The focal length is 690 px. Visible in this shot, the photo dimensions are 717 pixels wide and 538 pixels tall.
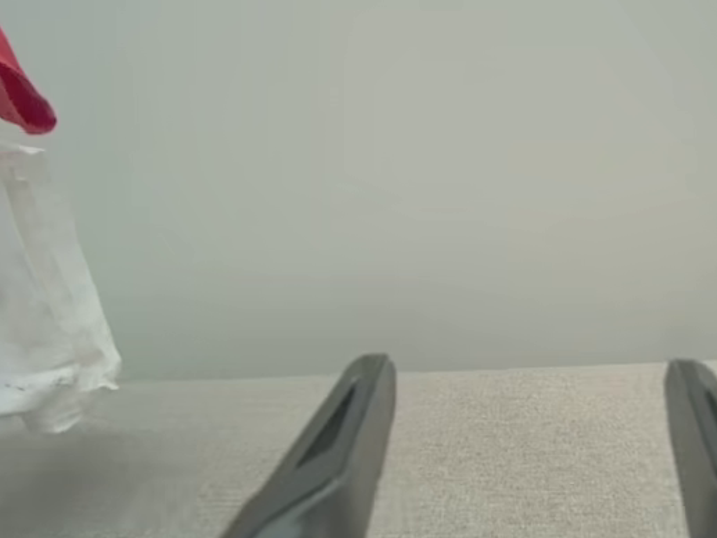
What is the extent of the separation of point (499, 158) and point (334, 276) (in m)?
0.21

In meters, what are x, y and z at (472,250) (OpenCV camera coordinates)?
(0.110, -0.018, 0.654)

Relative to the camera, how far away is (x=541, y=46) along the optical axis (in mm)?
569

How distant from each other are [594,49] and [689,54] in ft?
0.26

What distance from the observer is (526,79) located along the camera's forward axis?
22.89 inches

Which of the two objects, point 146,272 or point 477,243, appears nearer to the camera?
point 477,243

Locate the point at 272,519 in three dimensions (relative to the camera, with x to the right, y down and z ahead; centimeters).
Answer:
(-0.9, 2.8, 7.9)

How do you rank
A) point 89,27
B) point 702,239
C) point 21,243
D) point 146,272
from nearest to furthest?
point 21,243 < point 702,239 < point 89,27 < point 146,272

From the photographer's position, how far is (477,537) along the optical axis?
11.76 inches

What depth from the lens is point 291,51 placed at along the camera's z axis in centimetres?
63.1

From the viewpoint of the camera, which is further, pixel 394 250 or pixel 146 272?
pixel 146 272

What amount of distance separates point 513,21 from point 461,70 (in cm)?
6.0

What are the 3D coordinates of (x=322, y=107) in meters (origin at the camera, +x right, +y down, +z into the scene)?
(-0.029, -0.145, 0.643)

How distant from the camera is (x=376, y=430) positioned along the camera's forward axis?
9.8 centimetres

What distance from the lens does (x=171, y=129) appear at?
0.69m

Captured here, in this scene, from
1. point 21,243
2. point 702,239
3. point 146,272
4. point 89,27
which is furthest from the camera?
point 146,272

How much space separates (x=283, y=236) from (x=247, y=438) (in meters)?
0.32

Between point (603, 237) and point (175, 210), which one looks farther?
point (175, 210)

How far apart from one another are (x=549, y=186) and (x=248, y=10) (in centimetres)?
30.2

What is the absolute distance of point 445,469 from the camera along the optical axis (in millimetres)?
353

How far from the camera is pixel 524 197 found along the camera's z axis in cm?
61.9

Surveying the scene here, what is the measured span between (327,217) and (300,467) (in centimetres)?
60.0

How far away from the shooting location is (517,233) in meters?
0.64
